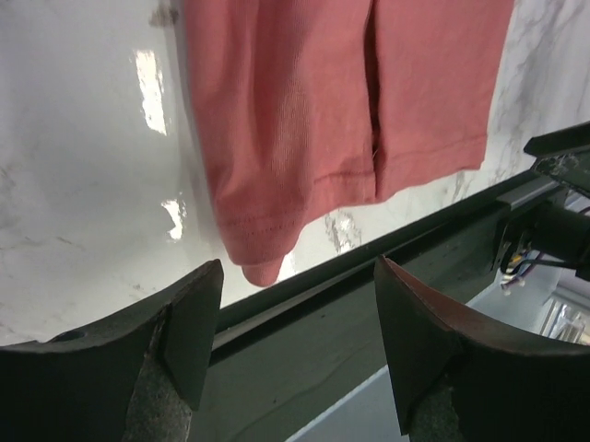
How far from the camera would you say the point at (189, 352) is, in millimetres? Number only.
107
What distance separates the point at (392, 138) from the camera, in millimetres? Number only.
210
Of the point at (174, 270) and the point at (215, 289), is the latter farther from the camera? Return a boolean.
false
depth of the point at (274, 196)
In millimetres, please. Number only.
159
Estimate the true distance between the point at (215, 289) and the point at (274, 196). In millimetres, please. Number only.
48
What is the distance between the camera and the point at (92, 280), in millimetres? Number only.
147
